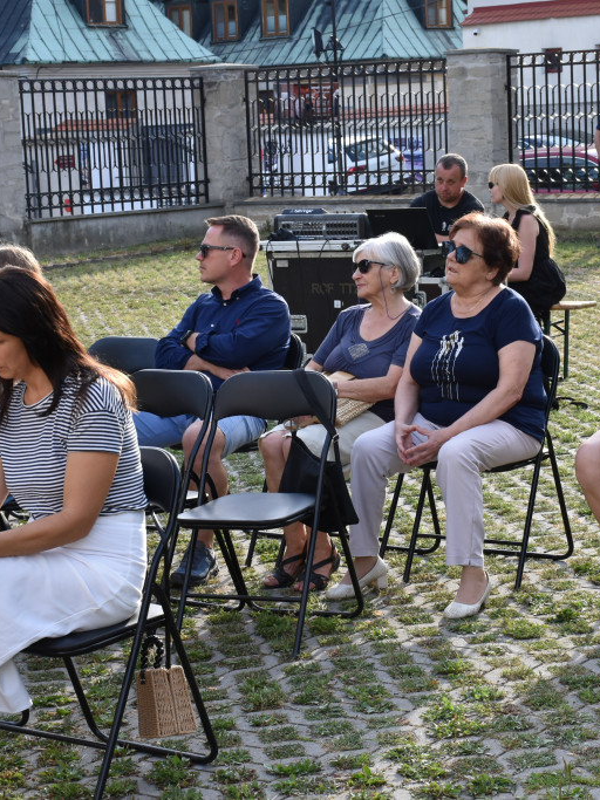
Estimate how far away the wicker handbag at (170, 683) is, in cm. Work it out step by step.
Edge pixels: (153, 635), (161, 737)
Real size ≈ 31.6 cm
Apparent size = √((161 - 153)² + (737 - 635)²) = 102 px
Focal length ≈ 1430 px
Depth = focal length × real size / apparent size = 1430 × 31.6 / 102 = 443.0 cm
